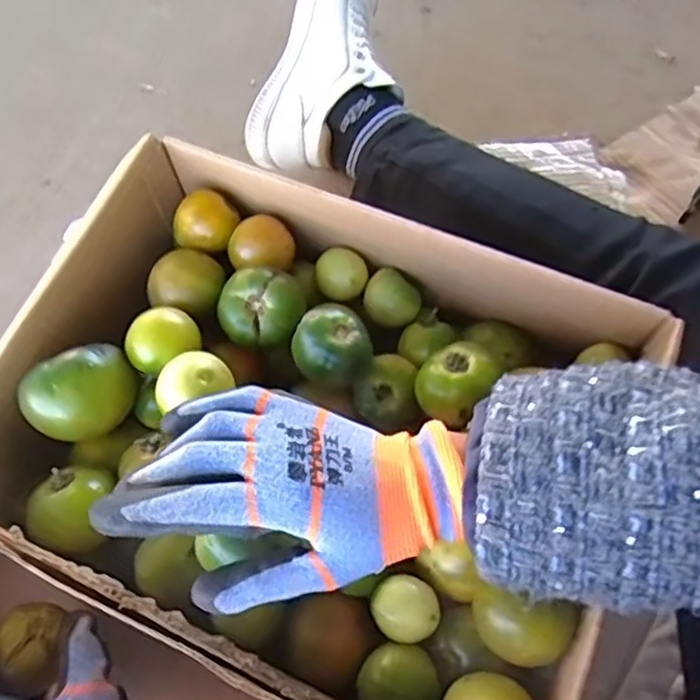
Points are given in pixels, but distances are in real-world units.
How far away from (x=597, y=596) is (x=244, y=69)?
711 mm

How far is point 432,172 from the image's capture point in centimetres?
52.5

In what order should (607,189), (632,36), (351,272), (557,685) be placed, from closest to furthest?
1. (557,685)
2. (351,272)
3. (607,189)
4. (632,36)

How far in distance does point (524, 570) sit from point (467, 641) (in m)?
0.079

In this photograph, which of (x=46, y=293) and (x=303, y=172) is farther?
(x=303, y=172)

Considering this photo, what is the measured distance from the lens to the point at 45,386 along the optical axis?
398 mm

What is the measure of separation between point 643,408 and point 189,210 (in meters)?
0.310

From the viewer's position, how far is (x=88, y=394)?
0.405m

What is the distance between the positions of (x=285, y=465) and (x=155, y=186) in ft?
0.867

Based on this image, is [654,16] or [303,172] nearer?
[303,172]

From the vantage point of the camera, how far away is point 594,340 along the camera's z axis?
17.44 inches

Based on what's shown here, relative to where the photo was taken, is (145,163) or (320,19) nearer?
(145,163)

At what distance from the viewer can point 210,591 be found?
31.3 cm

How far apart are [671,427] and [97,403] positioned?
0.309 metres

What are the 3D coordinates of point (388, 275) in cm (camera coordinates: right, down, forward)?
(2.5, -5.0, 46.3)

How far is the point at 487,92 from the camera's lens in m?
0.794

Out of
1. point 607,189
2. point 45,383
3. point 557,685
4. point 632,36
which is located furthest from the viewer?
point 632,36

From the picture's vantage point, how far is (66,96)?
0.822 meters

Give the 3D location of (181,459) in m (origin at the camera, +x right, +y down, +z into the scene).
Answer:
(-0.079, 0.051, 0.322)

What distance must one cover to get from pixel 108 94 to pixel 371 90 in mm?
389

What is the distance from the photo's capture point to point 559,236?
0.469 m

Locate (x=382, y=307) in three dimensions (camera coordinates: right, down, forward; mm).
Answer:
(22, -29, 462)

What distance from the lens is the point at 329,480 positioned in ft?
1.032
